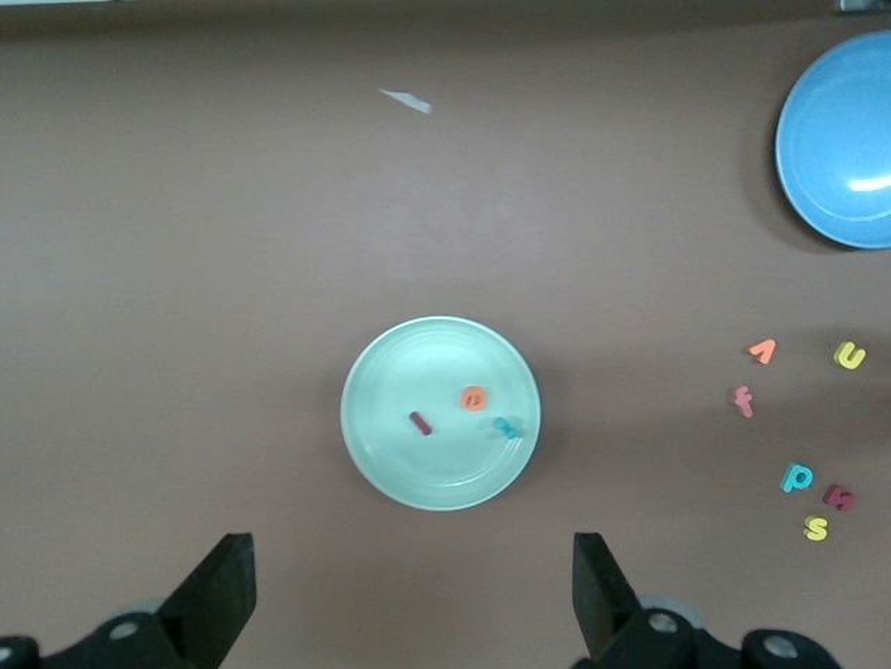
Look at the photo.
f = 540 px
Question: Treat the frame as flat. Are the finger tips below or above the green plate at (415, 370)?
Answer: below

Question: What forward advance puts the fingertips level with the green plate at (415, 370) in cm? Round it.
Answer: 39

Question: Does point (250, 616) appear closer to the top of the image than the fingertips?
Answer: no

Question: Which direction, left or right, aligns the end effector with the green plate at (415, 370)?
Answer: left

